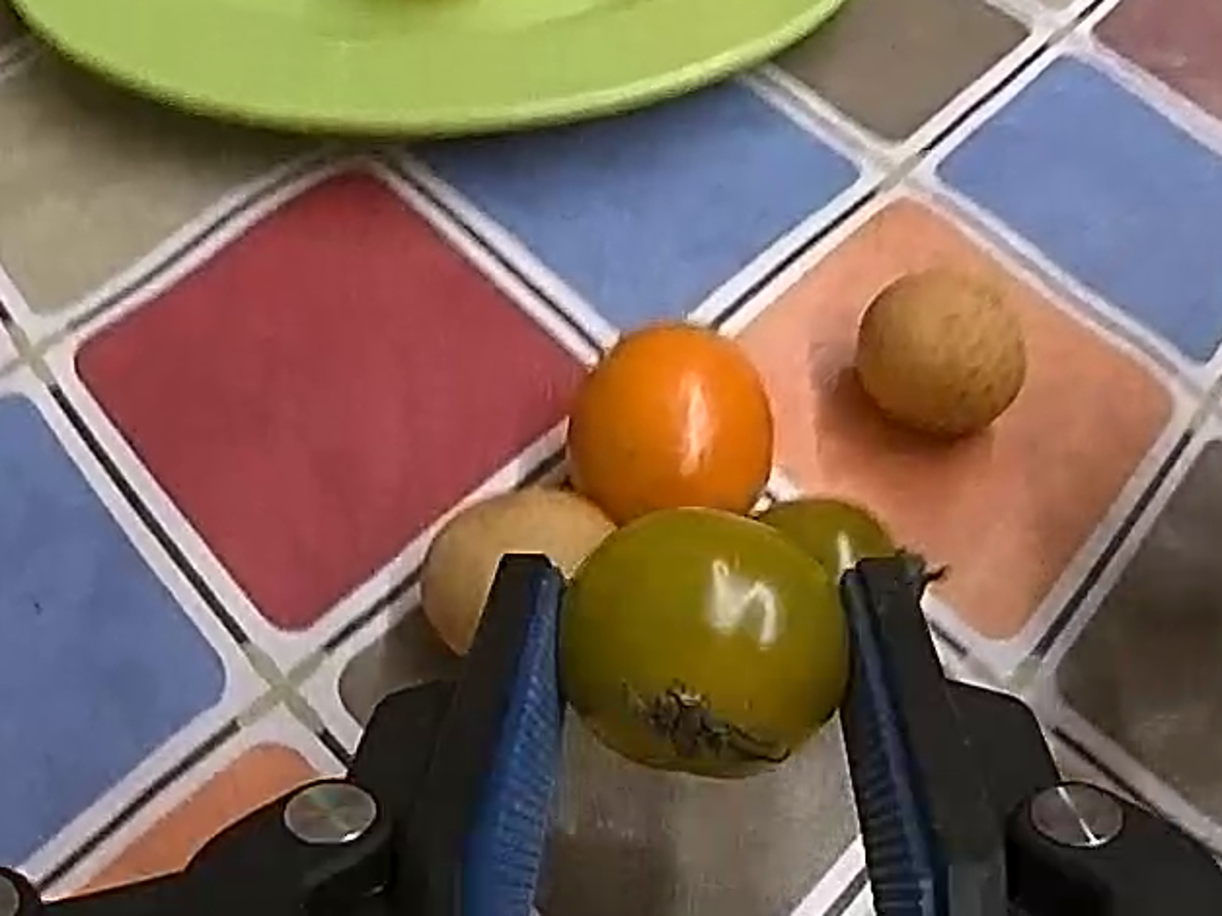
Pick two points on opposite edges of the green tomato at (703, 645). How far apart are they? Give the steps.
True span ≈ 2.5 cm
Endpoints: (690, 773), (717, 513)
Span in the image = √((717 − 690)² + (773 − 513)²) = 261 px
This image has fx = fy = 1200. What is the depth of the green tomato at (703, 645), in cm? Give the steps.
Depth = focal length × true span / span in the image = 1200 × 2.5 / 261 = 11.5 cm
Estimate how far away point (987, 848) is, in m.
0.074
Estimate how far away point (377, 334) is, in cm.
19.7
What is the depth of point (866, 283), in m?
0.219
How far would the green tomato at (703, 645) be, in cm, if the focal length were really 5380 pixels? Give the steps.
Depth = focal length × true span / span in the image = 5380 × 2.5 / 261 = 51.5 cm
